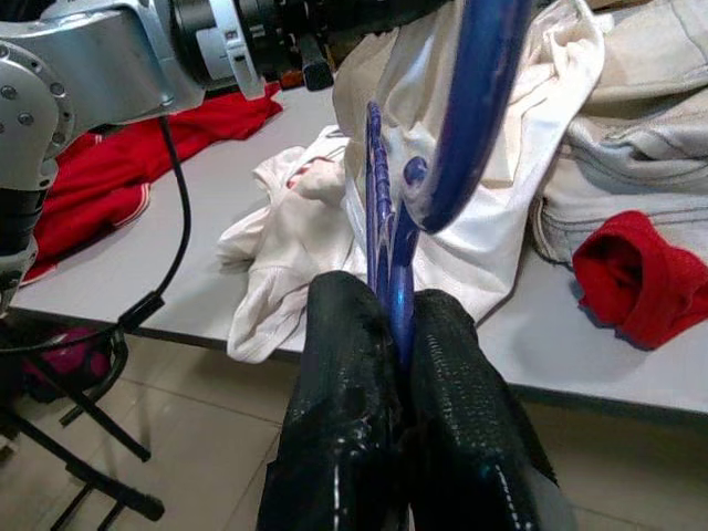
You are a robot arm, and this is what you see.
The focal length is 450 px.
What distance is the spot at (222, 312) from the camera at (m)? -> around 0.387m
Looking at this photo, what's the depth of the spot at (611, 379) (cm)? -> around 23.8cm
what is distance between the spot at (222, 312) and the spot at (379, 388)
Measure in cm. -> around 34.6cm
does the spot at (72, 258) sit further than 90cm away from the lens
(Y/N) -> N
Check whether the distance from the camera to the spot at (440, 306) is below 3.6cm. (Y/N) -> N
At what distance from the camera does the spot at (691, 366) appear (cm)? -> around 23.0cm
